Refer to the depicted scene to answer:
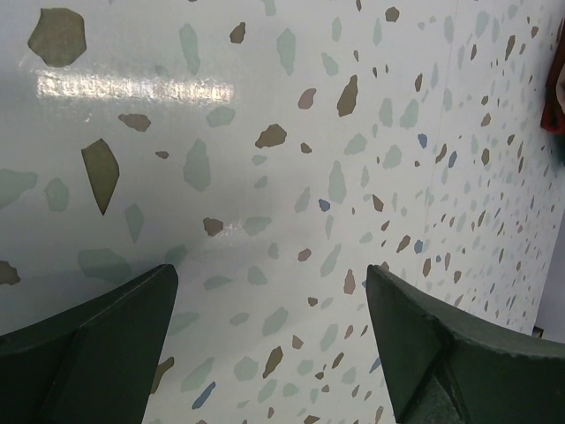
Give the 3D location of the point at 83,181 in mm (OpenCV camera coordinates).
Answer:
(-73, -12, 121)

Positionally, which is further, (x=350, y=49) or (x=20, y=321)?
(x=350, y=49)

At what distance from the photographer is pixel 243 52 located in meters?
0.149

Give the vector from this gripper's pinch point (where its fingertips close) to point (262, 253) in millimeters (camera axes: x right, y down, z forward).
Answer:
(-5, -4, 35)

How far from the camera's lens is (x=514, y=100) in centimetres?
35.4

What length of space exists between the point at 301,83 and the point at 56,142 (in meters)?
0.111

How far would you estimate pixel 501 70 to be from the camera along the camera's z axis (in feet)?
1.043

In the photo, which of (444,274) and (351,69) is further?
(444,274)

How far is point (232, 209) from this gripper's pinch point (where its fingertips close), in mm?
36

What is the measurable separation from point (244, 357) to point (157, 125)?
0.431 feet

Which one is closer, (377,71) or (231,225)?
(231,225)

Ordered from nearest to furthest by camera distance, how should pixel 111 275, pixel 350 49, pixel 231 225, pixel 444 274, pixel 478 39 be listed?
pixel 111 275, pixel 231 225, pixel 350 49, pixel 478 39, pixel 444 274

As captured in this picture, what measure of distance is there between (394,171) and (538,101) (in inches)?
11.46

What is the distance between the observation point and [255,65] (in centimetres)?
15.4

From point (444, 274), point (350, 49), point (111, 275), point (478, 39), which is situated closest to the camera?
point (111, 275)

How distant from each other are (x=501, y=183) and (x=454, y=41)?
0.661 feet

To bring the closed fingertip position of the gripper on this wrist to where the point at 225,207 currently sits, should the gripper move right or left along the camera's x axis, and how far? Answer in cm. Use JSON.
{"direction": "left", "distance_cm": 2.1}

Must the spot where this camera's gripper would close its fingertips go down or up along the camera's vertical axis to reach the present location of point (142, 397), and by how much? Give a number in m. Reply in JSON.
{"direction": "down", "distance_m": 0.036}

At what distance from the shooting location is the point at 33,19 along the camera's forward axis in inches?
4.05

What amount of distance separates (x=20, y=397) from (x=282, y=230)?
0.449 ft

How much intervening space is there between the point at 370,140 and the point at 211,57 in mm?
115

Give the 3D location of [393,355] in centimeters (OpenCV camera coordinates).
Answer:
(3.4, 4.6, 11.2)

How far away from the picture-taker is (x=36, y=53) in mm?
105

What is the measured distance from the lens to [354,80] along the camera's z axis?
19.6cm

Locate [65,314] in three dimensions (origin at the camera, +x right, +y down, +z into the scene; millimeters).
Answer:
(-59, 26, 90)

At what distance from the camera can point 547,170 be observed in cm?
49.6

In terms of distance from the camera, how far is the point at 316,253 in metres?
0.211
